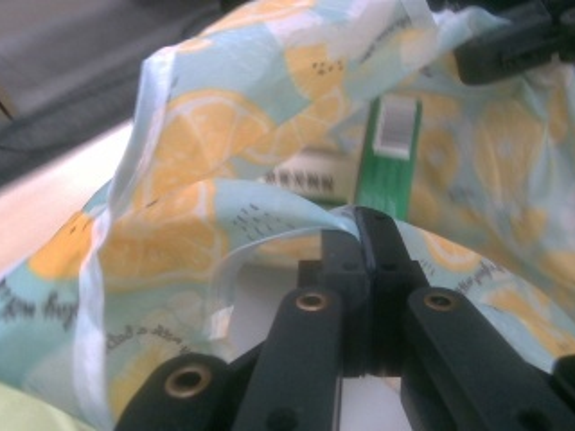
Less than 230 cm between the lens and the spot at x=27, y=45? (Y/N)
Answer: Y.
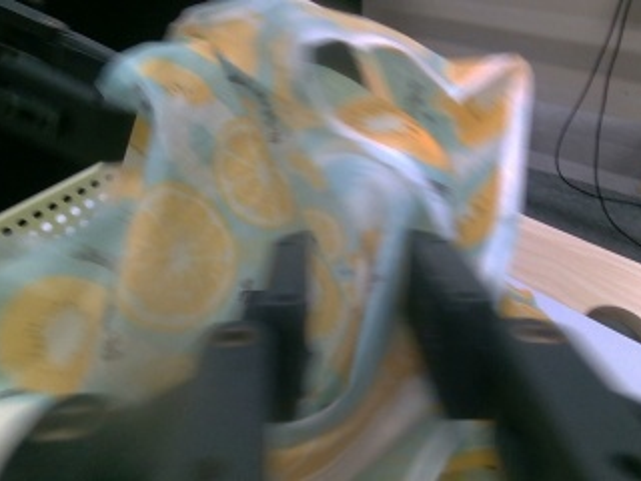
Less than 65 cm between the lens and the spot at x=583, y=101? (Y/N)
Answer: N.
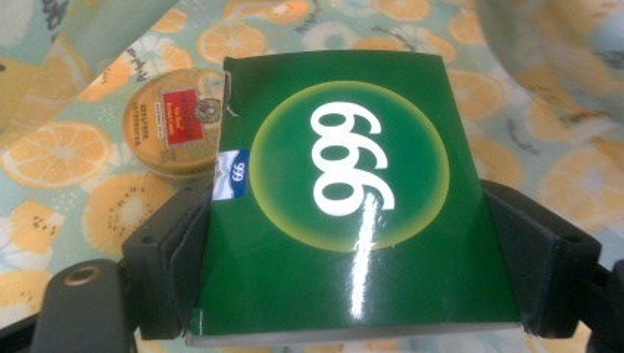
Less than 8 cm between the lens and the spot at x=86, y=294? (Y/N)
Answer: Y.
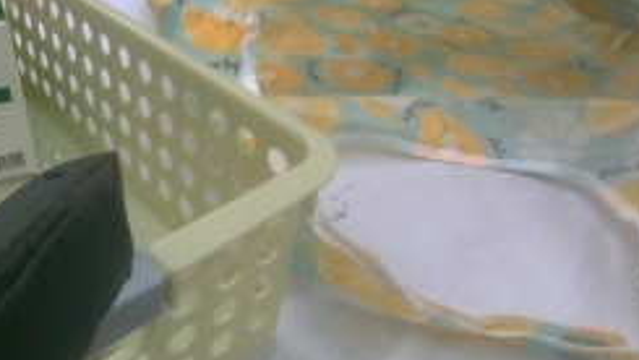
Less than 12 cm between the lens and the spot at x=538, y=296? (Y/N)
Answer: N.
